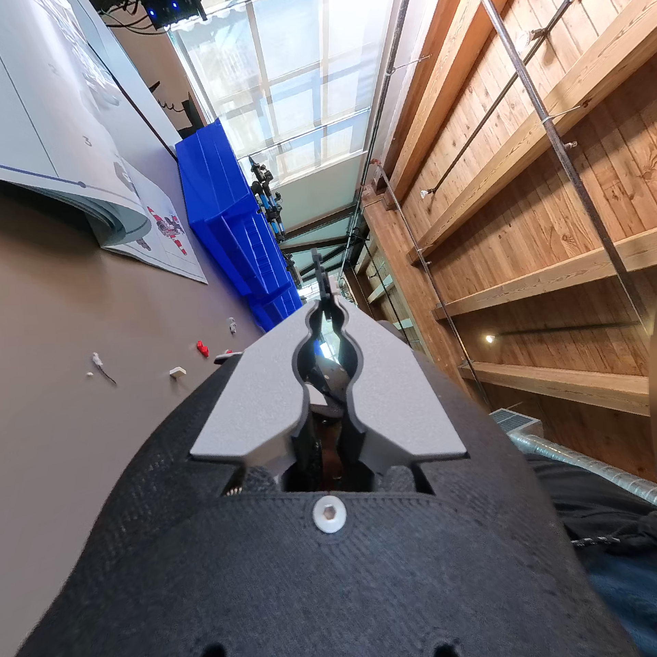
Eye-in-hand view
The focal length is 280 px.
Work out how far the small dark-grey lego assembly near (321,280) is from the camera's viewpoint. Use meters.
The depth is 0.140 m.
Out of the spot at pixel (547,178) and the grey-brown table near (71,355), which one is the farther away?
I think the spot at pixel (547,178).
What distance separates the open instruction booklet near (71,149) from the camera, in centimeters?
14.2 cm.
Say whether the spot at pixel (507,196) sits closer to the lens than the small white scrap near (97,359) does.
No.
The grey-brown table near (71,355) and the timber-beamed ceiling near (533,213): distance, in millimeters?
roughly 3695 mm
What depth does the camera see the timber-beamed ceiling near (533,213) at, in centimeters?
Its depth is about 282.7 cm.
